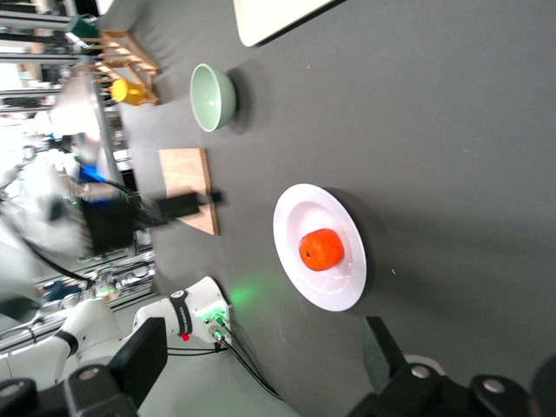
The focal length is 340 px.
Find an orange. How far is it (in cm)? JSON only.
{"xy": [321, 250], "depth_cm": 51.9}
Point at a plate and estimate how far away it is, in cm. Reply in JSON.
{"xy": [300, 222], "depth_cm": 61.2}
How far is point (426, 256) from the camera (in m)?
0.435
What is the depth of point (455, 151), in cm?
37.5
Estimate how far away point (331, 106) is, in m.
0.502
